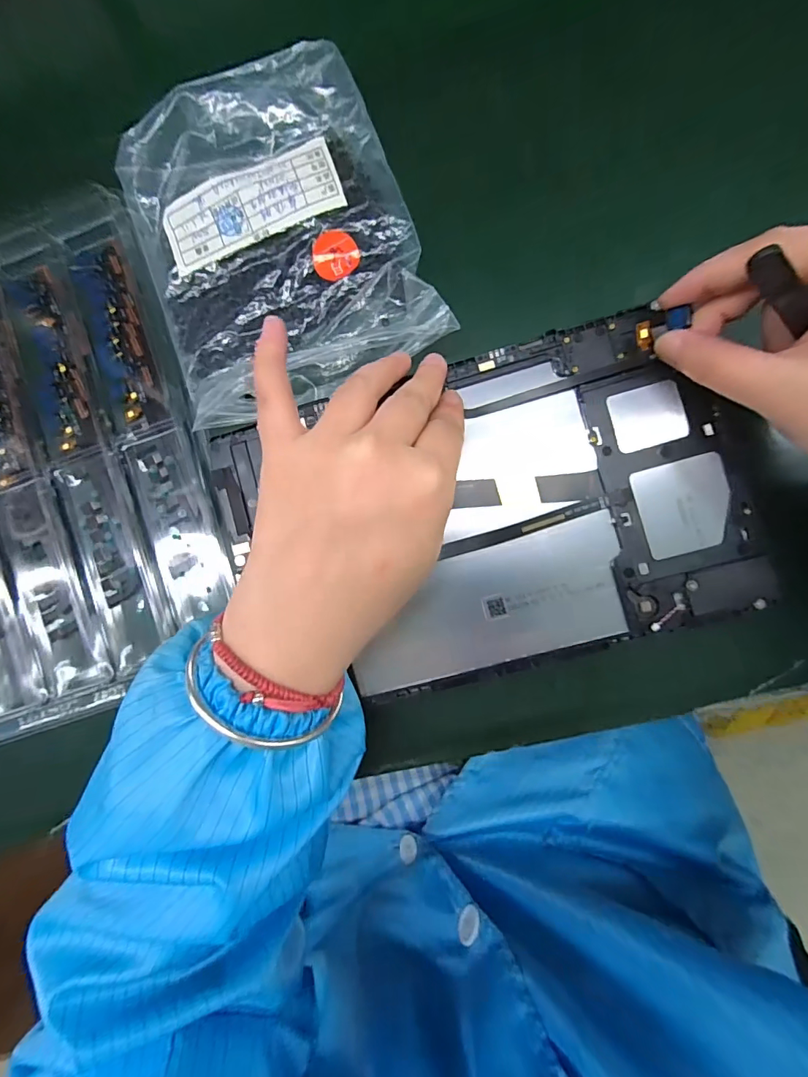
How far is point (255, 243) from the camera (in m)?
0.227
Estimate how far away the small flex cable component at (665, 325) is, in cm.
19.8
